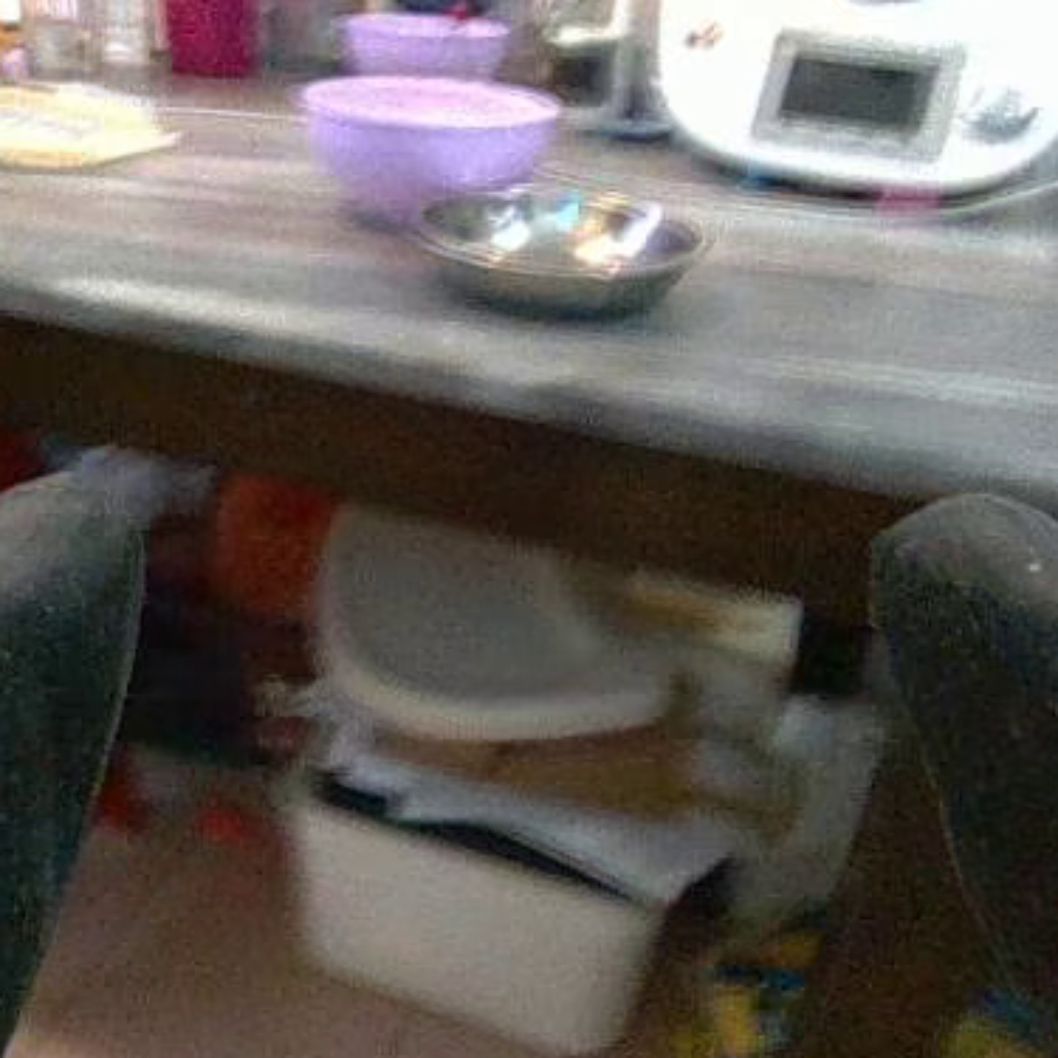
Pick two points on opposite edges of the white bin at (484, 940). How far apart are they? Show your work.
True size ≈ 28.9 cm
Endpoints: (297, 878), (637, 992)
Apparent size = √((637 − 297)² + (992 − 878)²) = 359 px
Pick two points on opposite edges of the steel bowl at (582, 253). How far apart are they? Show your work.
True size ≈ 11.8 cm
Endpoints: (423, 243), (696, 261)
Apparent size = √((696 − 423)² + (261 − 243)²) = 274 px
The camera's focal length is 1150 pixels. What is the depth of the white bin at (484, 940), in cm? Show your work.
Distance from the camera = focal length × true size / apparent size = 1150 × 28.9 / 359 = 92.6 cm
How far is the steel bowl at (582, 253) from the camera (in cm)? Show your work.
Distance from the camera = focal length × true size / apparent size = 1150 × 11.8 / 274 = 49.5 cm
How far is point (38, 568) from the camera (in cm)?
7.9
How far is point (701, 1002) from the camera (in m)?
0.953
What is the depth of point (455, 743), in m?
0.892
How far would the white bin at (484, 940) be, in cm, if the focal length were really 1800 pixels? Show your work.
Distance from the camera = focal length × true size / apparent size = 1800 × 28.9 / 359 = 144.9 cm
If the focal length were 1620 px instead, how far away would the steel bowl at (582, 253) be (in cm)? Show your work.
Distance from the camera = focal length × true size / apparent size = 1620 × 11.8 / 274 = 69.8 cm
